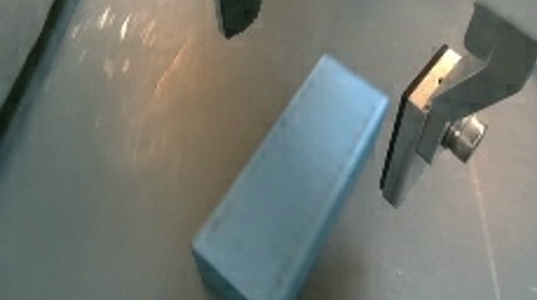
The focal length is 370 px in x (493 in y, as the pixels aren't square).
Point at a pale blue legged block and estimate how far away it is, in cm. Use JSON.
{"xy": [261, 244], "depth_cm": 14.5}
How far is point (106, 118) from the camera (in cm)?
19.8
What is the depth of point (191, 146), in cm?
19.4
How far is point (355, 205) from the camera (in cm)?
18.6
